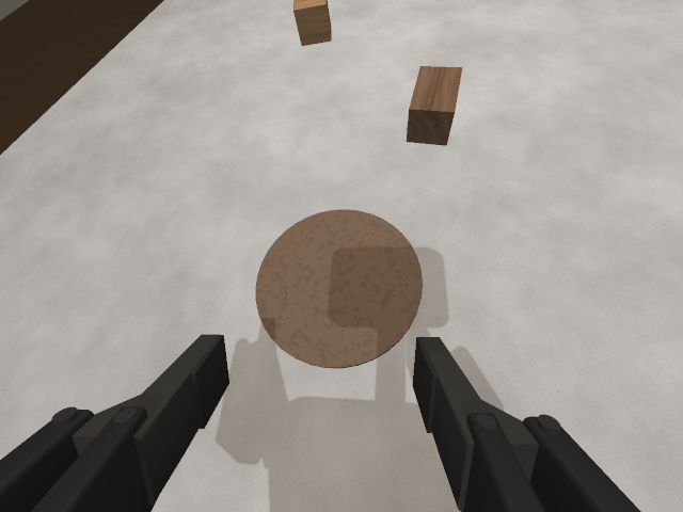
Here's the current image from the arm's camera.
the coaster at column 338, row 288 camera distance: 17.3 centimetres
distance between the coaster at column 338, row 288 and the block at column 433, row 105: 13.9 centimetres
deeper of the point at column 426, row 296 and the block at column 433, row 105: The block at column 433, row 105
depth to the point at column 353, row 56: 28.2 centimetres
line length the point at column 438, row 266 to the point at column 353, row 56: 23.1 centimetres
